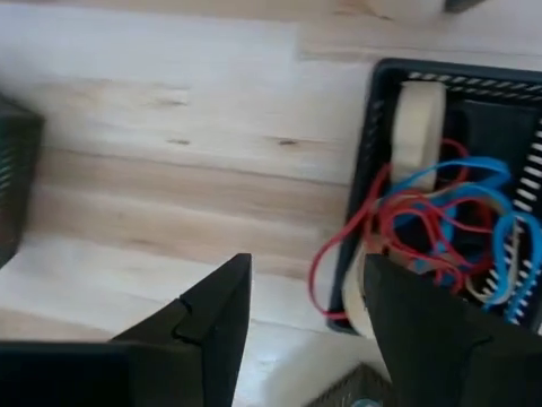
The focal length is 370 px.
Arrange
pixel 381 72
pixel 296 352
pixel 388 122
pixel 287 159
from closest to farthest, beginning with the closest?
pixel 381 72 < pixel 388 122 < pixel 287 159 < pixel 296 352

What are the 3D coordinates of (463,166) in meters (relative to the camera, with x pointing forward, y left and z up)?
(0.206, -0.109, 0.021)

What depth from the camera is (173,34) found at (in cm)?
23.7

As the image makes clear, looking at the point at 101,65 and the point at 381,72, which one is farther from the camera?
the point at 101,65

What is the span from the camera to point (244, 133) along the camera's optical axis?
249 mm

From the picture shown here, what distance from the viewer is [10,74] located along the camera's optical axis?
269 millimetres

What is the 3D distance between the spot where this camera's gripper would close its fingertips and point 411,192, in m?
0.124

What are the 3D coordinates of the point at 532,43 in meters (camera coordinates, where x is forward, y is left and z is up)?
(0.200, -0.145, 0.088)

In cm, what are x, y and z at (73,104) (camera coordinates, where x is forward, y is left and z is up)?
(26.7, 14.4, 7.2)

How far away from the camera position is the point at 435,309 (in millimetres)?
69

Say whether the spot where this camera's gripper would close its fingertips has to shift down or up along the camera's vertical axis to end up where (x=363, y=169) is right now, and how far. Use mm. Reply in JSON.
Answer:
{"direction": "up", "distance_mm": 37}

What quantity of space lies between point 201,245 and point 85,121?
0.412ft

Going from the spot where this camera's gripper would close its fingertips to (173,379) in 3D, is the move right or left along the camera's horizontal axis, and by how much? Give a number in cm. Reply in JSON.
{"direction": "left", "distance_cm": 2.5}

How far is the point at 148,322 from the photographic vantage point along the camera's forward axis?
6.5 centimetres

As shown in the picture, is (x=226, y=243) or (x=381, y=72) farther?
(x=226, y=243)

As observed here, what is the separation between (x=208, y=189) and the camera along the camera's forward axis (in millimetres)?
268

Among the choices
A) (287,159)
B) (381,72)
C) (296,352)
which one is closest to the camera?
(381,72)

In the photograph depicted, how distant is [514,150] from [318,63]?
0.421ft

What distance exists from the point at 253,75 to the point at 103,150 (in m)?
0.128

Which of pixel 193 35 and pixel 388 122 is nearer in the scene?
pixel 388 122

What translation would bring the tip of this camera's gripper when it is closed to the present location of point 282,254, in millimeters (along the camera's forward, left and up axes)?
(165, 3, -19)

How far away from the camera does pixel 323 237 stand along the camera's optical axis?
26.3 cm

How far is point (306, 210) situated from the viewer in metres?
0.259

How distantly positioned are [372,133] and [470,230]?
83mm

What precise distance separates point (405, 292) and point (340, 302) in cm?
14.2

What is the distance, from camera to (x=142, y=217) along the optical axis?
0.287 m

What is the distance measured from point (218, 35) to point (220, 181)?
3.78 inches
